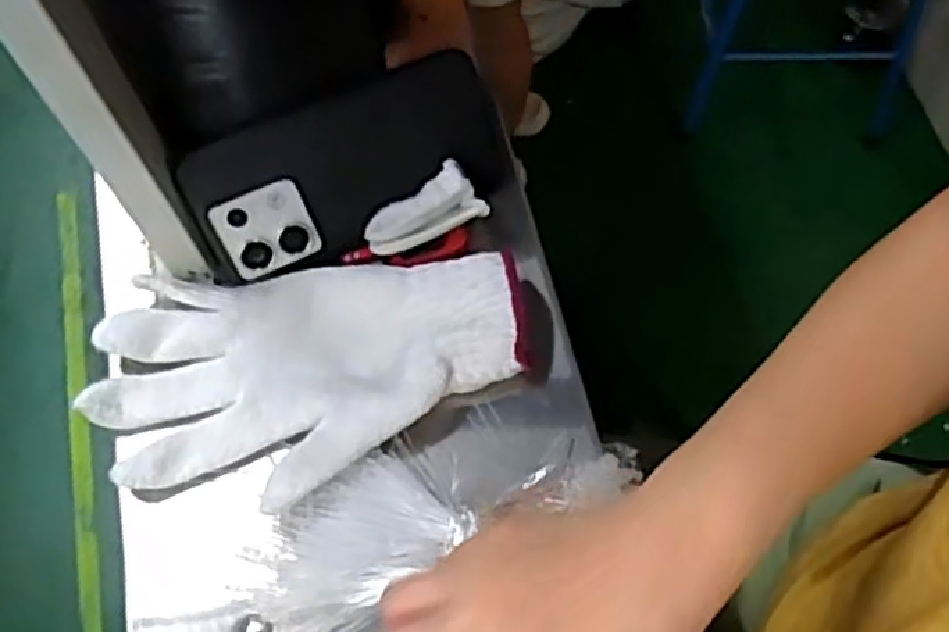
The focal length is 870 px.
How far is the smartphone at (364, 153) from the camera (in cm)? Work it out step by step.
Edges: (200, 228), (495, 110)
Real size across the line of sight ~ 16.9 cm
Size in the image = sqrt((495 - 200)**2 + (228 - 110)**2) = 318 px
Depth = focal length * real size / size in the image = 870 * 16.9 / 318 = 46.2 cm
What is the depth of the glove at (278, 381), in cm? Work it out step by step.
Edges: (77, 404), (533, 366)
Real size across the line of sight ~ 23.0 cm
Size in the image = sqrt((533 - 77)**2 + (404 - 366)**2) = 458 px
Depth = focal length * real size / size in the image = 870 * 23.0 / 458 = 43.7 cm
